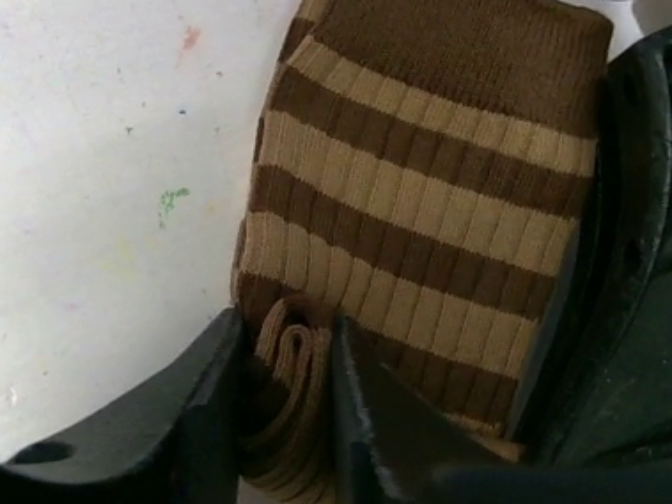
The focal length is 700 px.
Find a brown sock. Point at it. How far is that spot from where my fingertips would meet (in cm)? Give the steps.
Where the fingertips would meet: at (290, 328), depth ≈ 14.9 cm
Brown sock: at (424, 157), depth ≈ 14.9 cm
Forward = object depth − fingertip depth = 14.9 − 14.9 = 0.0 cm
Right of the fingertips ≈ 2.9 cm
Down from the fingertips ≈ -3.7 cm
Straight-line distance = √(forward² + right² + down²) = √(0.0² + 2.9² + (-3.7)²) = 4.7 cm
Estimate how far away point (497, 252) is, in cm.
15.2
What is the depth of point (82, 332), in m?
0.147
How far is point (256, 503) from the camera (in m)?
0.154
